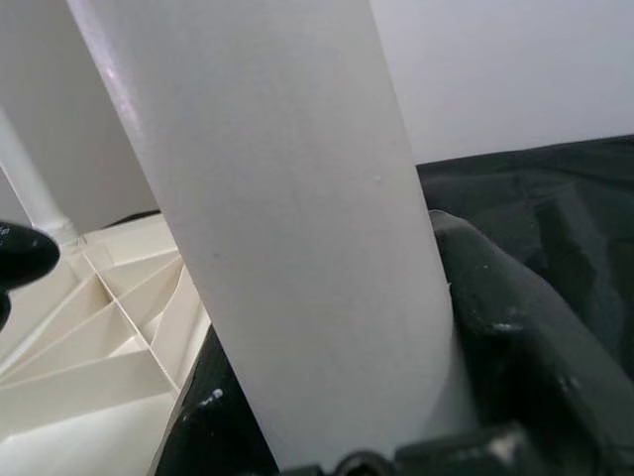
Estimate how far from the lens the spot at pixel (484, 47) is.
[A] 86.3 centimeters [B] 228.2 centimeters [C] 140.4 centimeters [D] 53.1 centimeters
D
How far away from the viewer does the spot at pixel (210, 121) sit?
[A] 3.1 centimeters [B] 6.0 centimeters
B
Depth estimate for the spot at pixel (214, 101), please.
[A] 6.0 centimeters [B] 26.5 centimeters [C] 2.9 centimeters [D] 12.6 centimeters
A
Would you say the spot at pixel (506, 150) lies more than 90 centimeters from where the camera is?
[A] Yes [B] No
B
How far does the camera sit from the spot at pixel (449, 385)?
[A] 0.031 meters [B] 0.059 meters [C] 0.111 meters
B
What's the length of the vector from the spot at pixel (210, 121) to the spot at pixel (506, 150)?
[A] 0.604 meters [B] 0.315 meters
A
